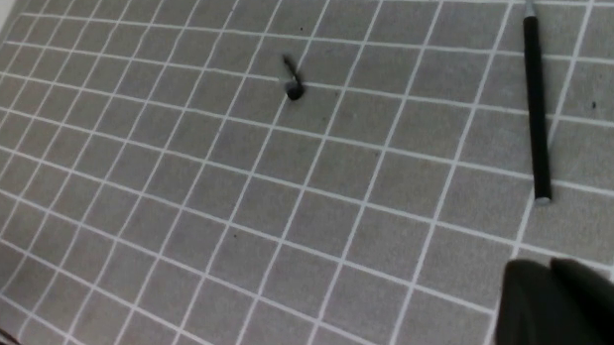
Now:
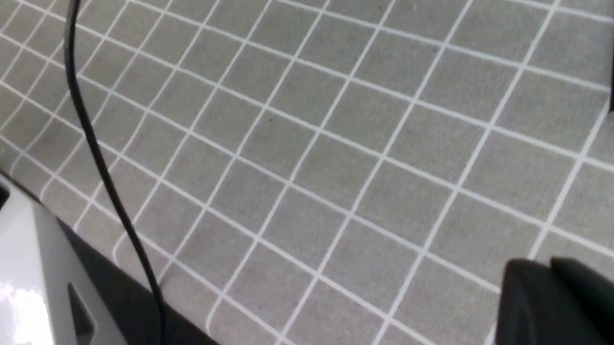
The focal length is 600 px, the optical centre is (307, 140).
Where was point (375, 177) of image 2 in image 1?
[336, 282]
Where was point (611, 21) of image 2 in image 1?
[525, 113]
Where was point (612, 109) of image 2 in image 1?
[537, 196]
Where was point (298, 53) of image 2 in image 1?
[254, 168]
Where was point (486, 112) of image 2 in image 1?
[429, 209]
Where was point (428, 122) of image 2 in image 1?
[378, 223]
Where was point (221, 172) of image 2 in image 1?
[192, 293]
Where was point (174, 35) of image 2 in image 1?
[137, 161]
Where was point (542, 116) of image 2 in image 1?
[478, 208]
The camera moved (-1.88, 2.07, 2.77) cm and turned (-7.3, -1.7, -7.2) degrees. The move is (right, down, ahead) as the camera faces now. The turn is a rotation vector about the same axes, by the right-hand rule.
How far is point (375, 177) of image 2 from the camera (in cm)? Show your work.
Match in image 1: (336, 282)
Lens distortion: small
With the camera's turn undone = (336, 282) rotated by (7.3, 1.7, 7.2) degrees = (340, 207)
Shift in x = 340 - 375 = -35 px
Pixels from centre = 340 - 307 = 33 px
Depth = (focal length · move right - pixels from centre · move ahead) / shift = (600 · (-1.88) - 33 · 2.77) / (-35) = (-1128 - 91.41) / (-35) = -1219.41 / (-35) = 34.8 cm
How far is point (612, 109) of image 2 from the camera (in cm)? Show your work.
Match in image 1: (537, 196)
Lens distortion: small
With the camera's turn undone = (537, 196) rotated by (7.3, 1.7, 7.2) degrees = (552, 149)
Shift in x = 552 - 612 = -60 px
Pixels from centre = 552 - 307 = 245 px
Depth = (focal length · move right - pixels from centre · move ahead) / shift = (600 · (-1.88) - 245 · 2.77) / (-60) = (-1128 - 678.65) / (-60) = -1806.65 / (-60) = 30.1 cm
